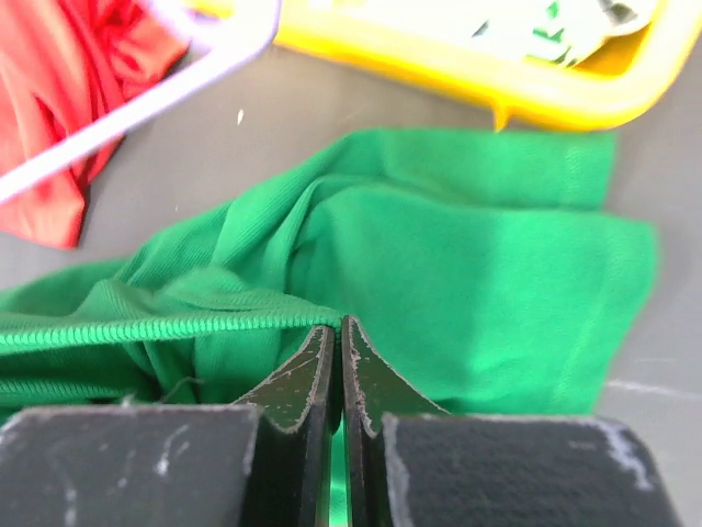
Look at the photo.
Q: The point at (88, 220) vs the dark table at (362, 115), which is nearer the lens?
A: The dark table at (362, 115).
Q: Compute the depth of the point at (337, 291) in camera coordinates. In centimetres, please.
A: 20.2 centimetres.
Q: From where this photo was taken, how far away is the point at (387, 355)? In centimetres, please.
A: 19.1 centimetres.
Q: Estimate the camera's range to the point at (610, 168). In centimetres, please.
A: 17.5 centimetres.
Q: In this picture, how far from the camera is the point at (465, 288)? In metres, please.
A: 0.181 metres.
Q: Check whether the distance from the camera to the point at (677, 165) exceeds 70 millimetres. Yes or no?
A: Yes.
